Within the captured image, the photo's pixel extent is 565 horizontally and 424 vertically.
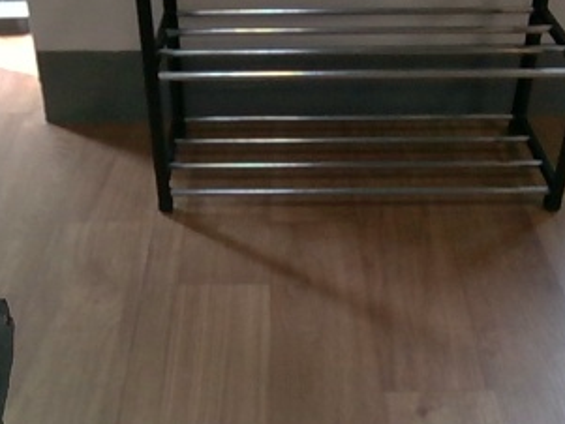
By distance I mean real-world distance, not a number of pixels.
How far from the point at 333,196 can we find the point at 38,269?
37.4cm

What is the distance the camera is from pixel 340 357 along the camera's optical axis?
29.85 inches

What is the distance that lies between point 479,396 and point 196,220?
39.1 cm

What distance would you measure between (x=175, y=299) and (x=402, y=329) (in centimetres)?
24.3

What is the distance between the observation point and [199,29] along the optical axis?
1064 millimetres

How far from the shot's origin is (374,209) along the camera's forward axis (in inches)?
37.46

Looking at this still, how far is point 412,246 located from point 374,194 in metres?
0.107

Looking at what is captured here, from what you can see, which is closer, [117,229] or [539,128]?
[117,229]

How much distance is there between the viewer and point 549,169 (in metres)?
0.994

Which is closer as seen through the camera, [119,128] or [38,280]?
[38,280]

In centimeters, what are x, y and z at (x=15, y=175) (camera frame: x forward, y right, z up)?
(100.3, -36.2, 5.0)

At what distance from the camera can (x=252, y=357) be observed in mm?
756

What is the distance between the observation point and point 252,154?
1056mm

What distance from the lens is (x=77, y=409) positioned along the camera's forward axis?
0.703 meters

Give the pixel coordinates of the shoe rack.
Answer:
(357,38)

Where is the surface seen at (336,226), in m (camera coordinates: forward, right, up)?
(0.925, 0.066, -0.016)

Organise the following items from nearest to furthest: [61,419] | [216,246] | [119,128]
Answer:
[61,419] → [216,246] → [119,128]

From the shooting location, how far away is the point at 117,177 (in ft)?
3.278
